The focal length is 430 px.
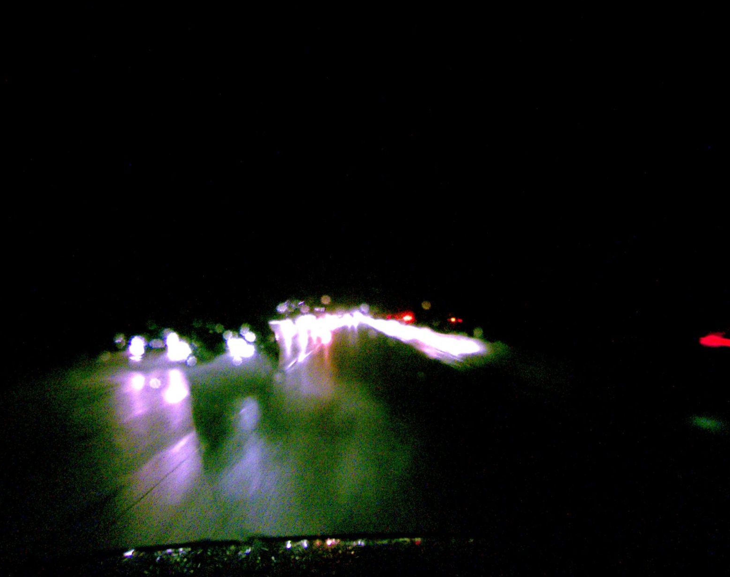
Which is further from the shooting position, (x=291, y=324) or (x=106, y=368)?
(x=291, y=324)

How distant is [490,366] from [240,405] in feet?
17.3

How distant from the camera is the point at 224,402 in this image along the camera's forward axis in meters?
9.59

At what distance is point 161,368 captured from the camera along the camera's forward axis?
14298mm

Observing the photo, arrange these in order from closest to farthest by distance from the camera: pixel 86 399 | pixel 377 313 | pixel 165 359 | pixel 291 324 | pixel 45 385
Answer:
pixel 377 313 < pixel 86 399 < pixel 45 385 < pixel 165 359 < pixel 291 324

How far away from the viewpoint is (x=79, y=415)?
7.60 meters

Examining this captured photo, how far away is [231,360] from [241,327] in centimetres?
203

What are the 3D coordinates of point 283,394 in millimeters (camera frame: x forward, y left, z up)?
(9167, 1787, -2326)

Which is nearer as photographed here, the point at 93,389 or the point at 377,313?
the point at 377,313

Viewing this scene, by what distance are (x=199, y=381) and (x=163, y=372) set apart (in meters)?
5.08

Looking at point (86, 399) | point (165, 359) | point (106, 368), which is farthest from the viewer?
point (106, 368)

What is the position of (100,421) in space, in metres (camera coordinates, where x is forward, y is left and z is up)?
(6.94, 4.49, -2.25)

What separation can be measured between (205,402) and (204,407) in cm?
99

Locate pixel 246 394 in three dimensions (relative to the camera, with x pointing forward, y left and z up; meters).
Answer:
(9.26, 2.63, -2.36)

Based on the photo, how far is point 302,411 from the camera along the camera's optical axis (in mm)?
7419

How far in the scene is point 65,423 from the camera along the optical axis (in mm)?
6951

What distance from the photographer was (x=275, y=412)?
7376 mm

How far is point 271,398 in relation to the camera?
8719mm

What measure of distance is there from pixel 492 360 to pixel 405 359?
6.46 metres

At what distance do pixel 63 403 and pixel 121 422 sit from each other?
9.59 feet

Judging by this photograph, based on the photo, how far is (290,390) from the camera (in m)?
9.73

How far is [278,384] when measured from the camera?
10.5 metres

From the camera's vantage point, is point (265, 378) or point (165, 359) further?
point (165, 359)
